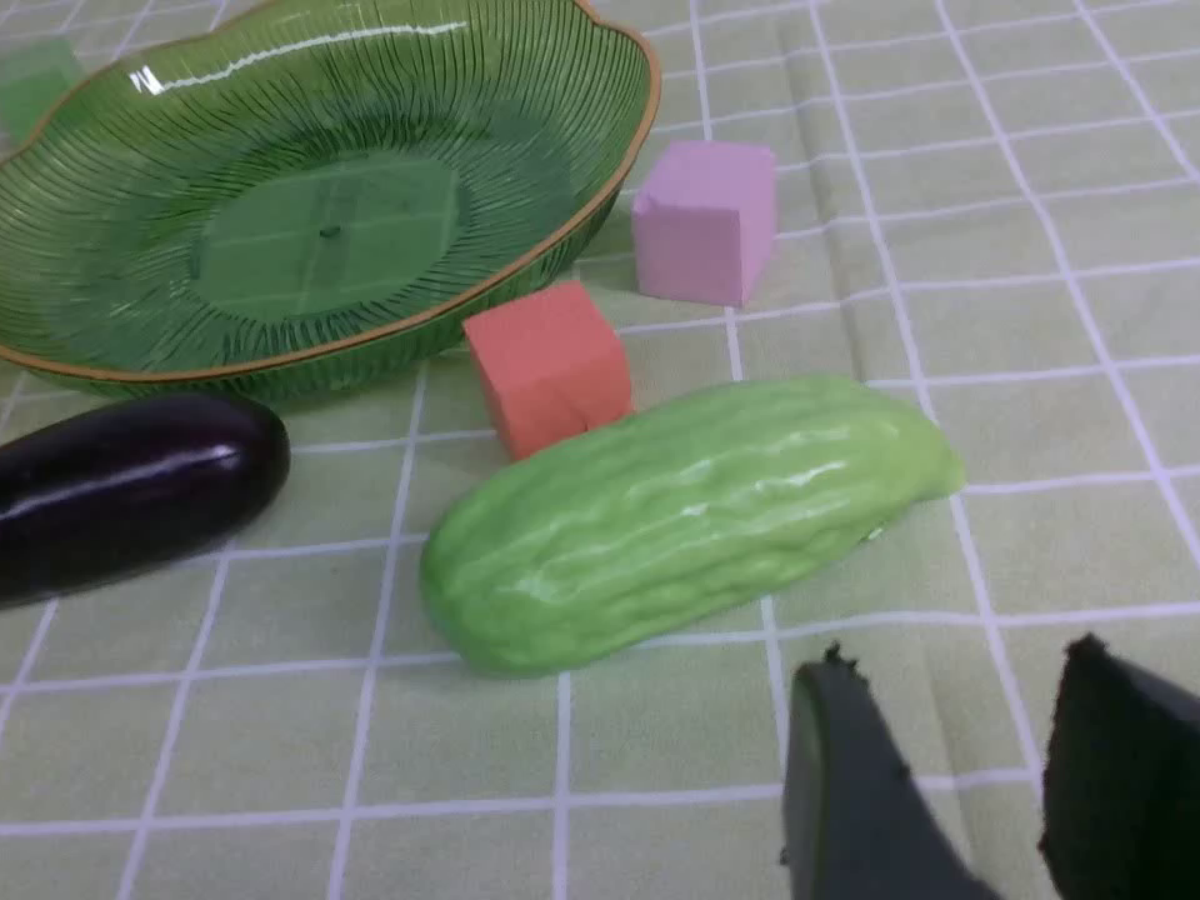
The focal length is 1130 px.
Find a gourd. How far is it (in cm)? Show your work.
Location: (686, 508)
Endpoints: (425, 610), (925, 417)
Span in pixels = √((925 - 425)² + (610 - 417)²) = 536 px
Actual span ≈ 11.8 cm
Distance = focal length · actual span / span in pixels = 1130 · 11.8 / 536 = 24.9 cm
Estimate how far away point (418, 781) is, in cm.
25.2
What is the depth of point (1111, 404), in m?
0.292
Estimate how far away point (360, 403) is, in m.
0.351
